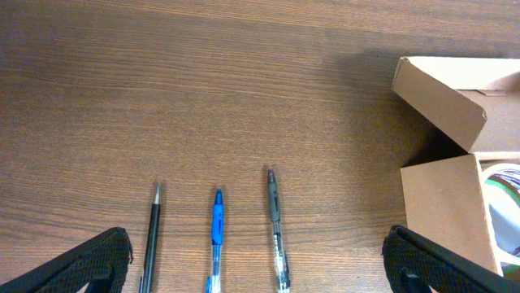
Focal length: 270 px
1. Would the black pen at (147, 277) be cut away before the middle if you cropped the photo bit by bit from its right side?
No
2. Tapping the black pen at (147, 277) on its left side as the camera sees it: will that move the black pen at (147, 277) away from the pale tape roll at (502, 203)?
No
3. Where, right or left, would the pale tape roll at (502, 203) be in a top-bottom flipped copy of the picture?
Right
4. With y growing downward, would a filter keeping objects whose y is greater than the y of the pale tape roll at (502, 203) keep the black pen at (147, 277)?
Yes
